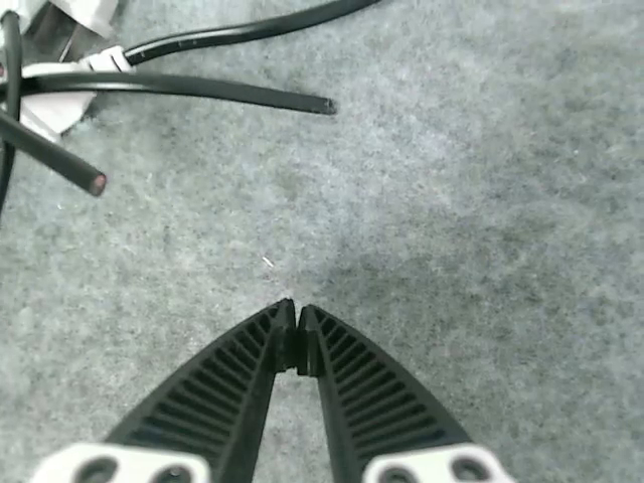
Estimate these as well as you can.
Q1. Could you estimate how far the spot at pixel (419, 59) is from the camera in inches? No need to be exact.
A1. 6 inches.

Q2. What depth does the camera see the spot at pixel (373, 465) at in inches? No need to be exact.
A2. The spot at pixel (373, 465) sits about 3 inches away.

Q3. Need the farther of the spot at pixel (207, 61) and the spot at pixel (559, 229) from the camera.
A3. The spot at pixel (207, 61) is more distant.

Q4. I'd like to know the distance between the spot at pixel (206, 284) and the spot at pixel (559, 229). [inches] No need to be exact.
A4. Around 4 inches, point to point.

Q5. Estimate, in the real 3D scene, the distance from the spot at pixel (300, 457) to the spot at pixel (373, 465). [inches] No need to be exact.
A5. Around 3 inches.

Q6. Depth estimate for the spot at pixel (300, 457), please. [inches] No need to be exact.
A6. Close to 6 inches.

